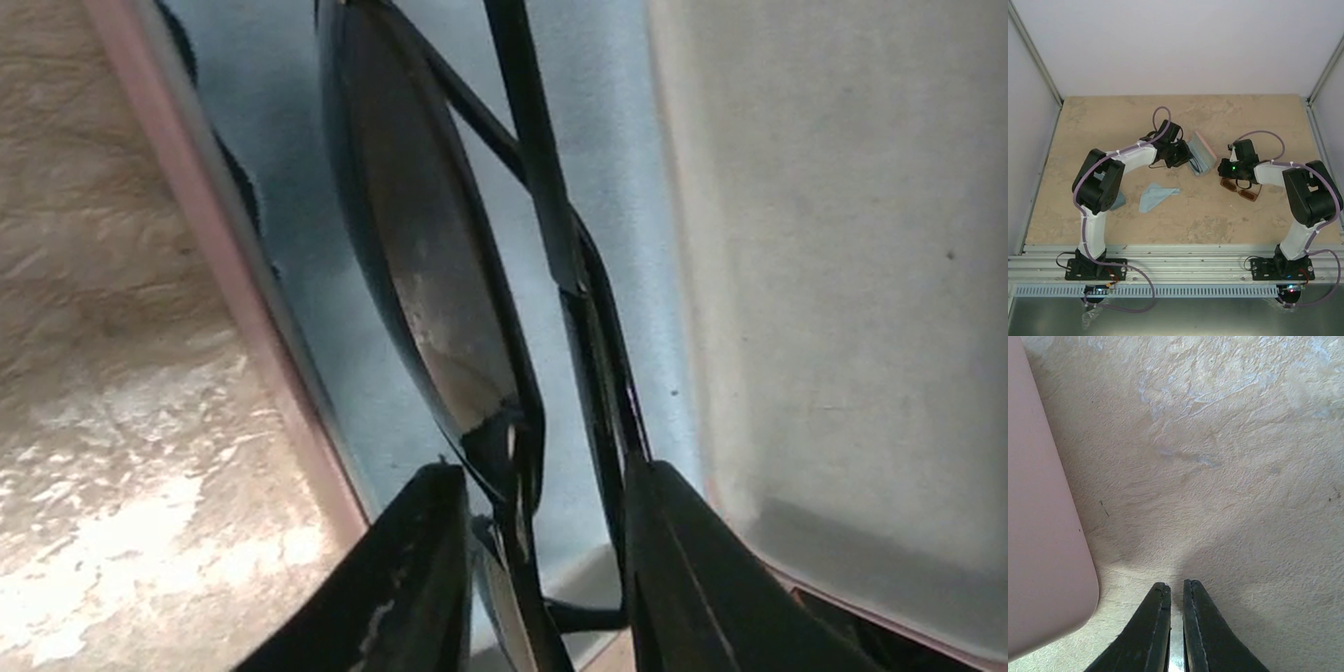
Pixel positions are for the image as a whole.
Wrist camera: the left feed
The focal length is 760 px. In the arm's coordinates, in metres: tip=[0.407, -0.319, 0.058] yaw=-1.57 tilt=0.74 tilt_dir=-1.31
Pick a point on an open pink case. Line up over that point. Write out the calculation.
Open pink case: at (203, 230)
Where the gripper would land: (495, 465)
Error right in the picture ~ -0.025 m
Error up in the picture ~ 0.032 m
Picture right, in the arm's axes = (cos(yaw), sin(yaw)) = (cos(-1.57), sin(-1.57)) = (0.001, -1.000)
Picture up, in the arm's axes = (-sin(yaw), cos(yaw)) = (1.000, 0.001)
Move = error right * picture right + error up * picture up = -0.025 * (0.001, -1.000) + 0.032 * (1.000, 0.001) = (0.032, 0.025) m
Goal = tip + move = (0.407, -0.319) + (0.032, 0.025) = (0.439, -0.294) m
Length of the move = sqrt(0.032**2 + 0.025**2) = 0.041 m
Lined up to begin with (within 0.02 m)? 0.041 >= 0.02, so no
